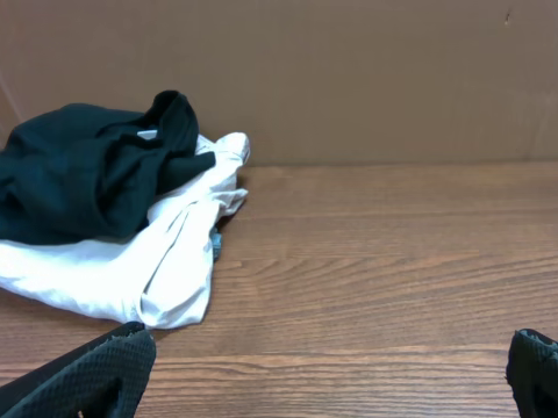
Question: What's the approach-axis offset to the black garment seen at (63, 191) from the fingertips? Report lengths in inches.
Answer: Approx. 8.2 inches.

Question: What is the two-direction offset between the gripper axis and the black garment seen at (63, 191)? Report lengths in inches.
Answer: To center the black garment seen at (63, 191) on the tool axis, the gripper moves 8.6 inches to the left and 1.9 inches down.

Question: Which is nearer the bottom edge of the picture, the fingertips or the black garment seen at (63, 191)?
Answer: The fingertips are closer to the bottom edge than the black garment seen at (63, 191).

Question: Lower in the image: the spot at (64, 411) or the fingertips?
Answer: The spot at (64, 411) is lower in the image.

